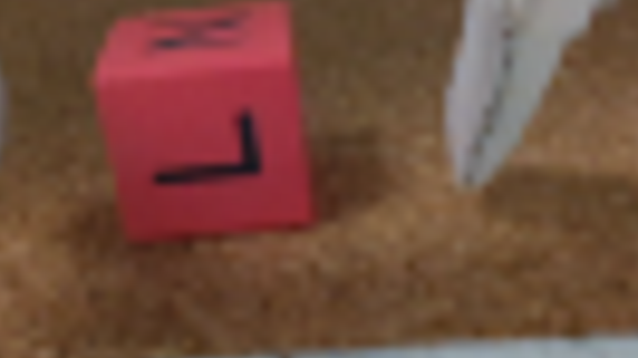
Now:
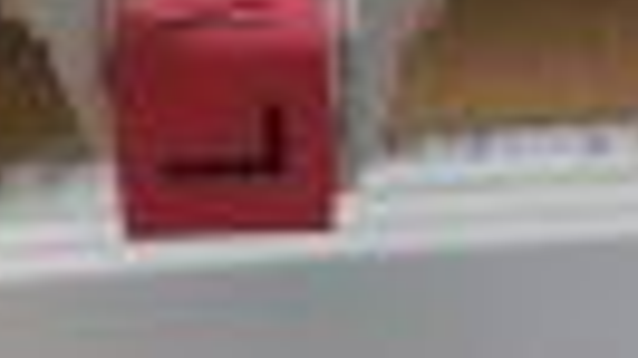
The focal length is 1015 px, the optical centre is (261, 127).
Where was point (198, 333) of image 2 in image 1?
out of view
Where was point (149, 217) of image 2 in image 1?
moved
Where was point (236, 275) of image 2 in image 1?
out of view
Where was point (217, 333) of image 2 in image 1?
out of view
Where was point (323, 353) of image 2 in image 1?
out of view
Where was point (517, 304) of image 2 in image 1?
out of view
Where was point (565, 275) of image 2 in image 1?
out of view
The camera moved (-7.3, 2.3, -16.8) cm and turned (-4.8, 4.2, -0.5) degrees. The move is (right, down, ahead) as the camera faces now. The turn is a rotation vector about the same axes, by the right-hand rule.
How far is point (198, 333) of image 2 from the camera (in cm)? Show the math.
Same point in image 1: out of view, so can't triangulate
Estimated depth ≈ 30.6 cm
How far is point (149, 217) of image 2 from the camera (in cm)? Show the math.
Same point in image 1: it moved, so can't triangulate
Estimated depth ≈ 17.3 cm
